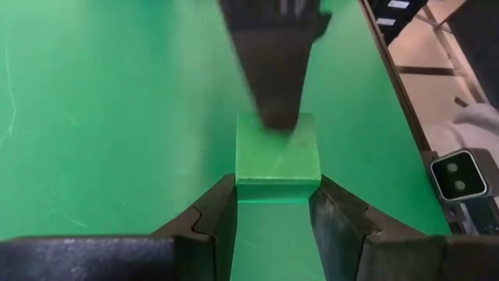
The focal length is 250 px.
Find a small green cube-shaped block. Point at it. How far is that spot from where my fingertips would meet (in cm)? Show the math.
Where the fingertips would meet: at (274, 187), depth: about 11.0 cm
Small green cube-shaped block: at (278, 157), depth: about 9.0 cm
Ahead = object depth - fingertip depth = 9.0 - 11.0 = -2.0 cm
Right of the fingertips: about 0.0 cm
Down from the fingertips: about -1.4 cm
Total distance = sqrt(ahead^2 + right^2 + down^2) = sqrt((-2.0)^2 + 0.0^2 + (-1.4)^2) = 2.4 cm
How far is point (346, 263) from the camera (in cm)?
7.1
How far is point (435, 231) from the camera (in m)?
0.25
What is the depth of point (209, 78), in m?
0.28
